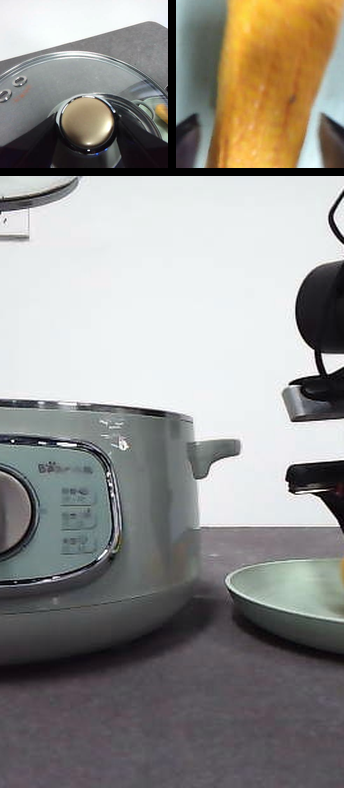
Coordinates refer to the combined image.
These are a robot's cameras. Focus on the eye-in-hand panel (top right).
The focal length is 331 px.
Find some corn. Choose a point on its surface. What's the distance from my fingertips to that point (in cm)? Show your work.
Where the fingertips would meet: pixel (259, 122), depth ~ 13.4 cm
Corn: pixel (276, 89), depth ~ 11.0 cm
Ahead = object depth - fingertip depth = 11.0 - 13.4 = -2.4 cm
Right of the fingertips ~ 0.6 cm
Down from the fingertips ~ -1.5 cm
Total distance = sqrt(ahead**2 + right**2 + down**2) = sqrt((-2.4)**2 + 0.6**2 + (-1.5)**2) = 2.9 cm
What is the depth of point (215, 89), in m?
0.145
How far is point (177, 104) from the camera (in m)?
0.145
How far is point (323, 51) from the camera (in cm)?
11.0
